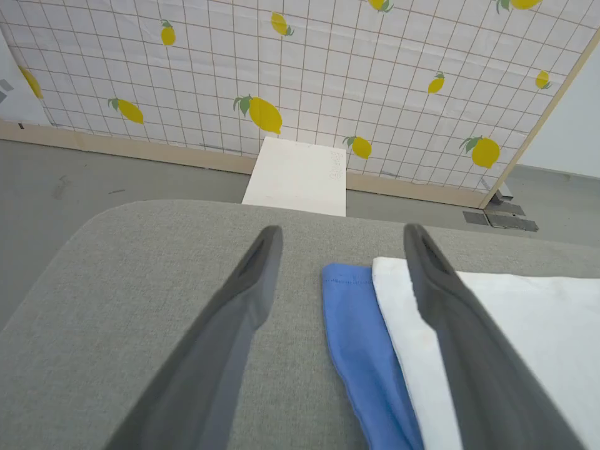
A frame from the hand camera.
the lemon-patterned screen at (284,75) / point (472,174) distance:
58.2cm
range to the lemon-patterned screen at (284,75):
69.8cm
depth reading for point (84,47):
70.2cm
measured distance point (587,147) to point (112,110):
145.9cm
estimated depth of point (587,147):
91.5cm
point (155,196) → point (84,47) length:
37.4cm
Euclidean distance point (12,78) to point (89,215):
38.6cm
point (472,174) camera depth:
83.1cm
